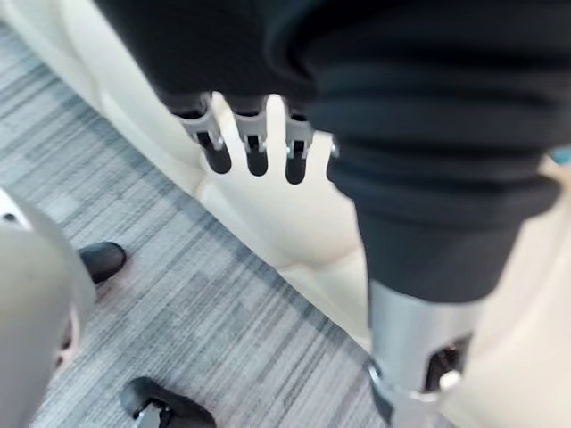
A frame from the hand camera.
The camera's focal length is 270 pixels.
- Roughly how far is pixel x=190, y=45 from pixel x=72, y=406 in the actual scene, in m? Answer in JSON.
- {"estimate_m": 0.642}
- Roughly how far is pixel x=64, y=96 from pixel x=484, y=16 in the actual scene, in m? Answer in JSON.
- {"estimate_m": 0.751}
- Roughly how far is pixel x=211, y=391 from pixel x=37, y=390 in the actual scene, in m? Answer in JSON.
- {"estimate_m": 0.421}
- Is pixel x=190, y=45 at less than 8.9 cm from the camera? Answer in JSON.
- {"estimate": true}
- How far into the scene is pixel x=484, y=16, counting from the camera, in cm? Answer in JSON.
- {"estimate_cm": 3.4}
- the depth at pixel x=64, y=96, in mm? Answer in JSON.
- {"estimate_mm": 551}
